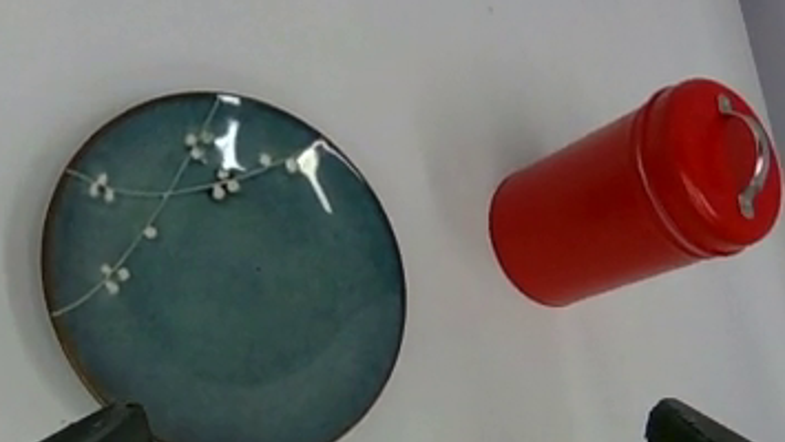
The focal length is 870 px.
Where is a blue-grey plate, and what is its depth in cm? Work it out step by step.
Position in the image: (224, 266)
Edges: (71, 164), (379, 391)
Size in the image = √((379 - 71)² + (391 - 164)²) = 383 px
Real size ≈ 20.9 cm
Depth = focal length × real size / size in the image = 870 × 20.9 / 383 = 47.5 cm
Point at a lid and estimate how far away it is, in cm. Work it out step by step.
Position in the image: (706, 144)
Edges: (672, 90), (749, 244)
Size in the image = √((749 - 672)² + (244 - 90)²) = 172 px
Real size ≈ 10.1 cm
Depth = focal length × real size / size in the image = 870 × 10.1 / 172 = 51.1 cm
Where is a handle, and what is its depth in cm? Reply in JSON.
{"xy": [724, 104], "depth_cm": 51.5}
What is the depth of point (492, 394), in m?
0.584
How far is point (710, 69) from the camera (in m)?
0.817
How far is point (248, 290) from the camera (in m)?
0.494
